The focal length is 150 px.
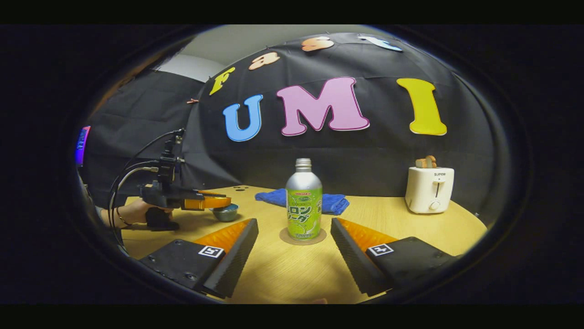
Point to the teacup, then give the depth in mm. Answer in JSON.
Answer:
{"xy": [225, 213], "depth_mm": 332}

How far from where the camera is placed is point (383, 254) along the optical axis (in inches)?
2.57

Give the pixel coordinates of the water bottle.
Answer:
(303, 201)

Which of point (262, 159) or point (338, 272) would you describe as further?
point (262, 159)

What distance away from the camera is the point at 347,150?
55.2 centimetres

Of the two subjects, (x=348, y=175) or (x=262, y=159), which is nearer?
(x=348, y=175)

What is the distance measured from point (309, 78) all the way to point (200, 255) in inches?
28.34

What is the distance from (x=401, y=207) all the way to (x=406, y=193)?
75mm

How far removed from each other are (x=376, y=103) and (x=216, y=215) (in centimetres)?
69.2

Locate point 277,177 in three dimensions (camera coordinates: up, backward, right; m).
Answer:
(-0.049, -0.734, -0.083)

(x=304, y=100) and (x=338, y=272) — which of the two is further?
(x=304, y=100)

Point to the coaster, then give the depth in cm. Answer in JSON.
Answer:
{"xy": [304, 242], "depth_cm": 26.5}

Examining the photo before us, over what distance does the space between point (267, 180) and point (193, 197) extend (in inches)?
20.37

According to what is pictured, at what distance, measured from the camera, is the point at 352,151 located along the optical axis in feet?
1.777

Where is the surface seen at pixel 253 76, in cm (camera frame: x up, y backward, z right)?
(59.7, -65.1, -22.9)

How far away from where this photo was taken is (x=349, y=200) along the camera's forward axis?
1.763ft

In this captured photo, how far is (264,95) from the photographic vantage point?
2.129ft

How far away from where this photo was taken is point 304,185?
251 millimetres

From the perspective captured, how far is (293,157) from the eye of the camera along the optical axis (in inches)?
26.28

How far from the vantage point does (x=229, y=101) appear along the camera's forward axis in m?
0.756
